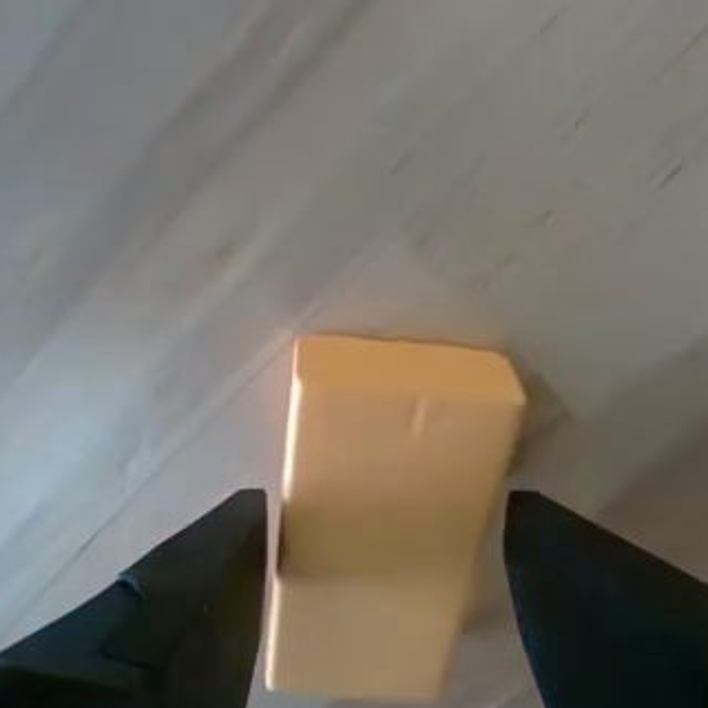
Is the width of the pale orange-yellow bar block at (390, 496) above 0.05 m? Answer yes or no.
No.

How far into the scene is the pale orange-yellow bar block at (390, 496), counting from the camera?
Roughly 9.8 cm.

